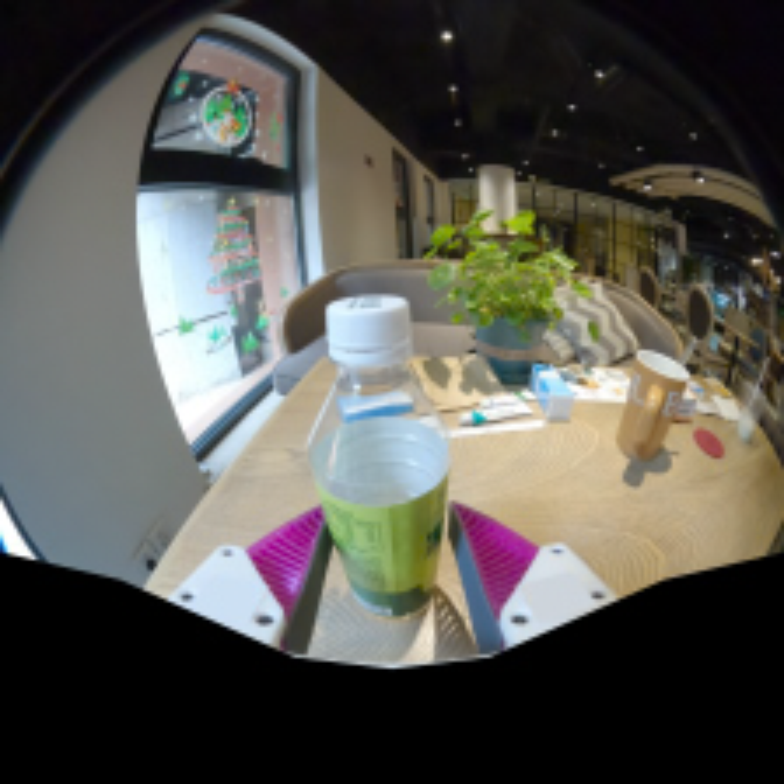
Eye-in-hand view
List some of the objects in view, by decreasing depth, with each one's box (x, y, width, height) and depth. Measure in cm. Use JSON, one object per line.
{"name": "grey sofa", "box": [273, 259, 409, 137], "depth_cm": 140.1}
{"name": "striped cushion", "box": [556, 284, 84, 84], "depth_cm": 108.0}
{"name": "potted green plant", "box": [424, 210, 168, 175], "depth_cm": 43.3}
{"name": "small blue white box", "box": [532, 364, 42, 56], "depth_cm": 39.1}

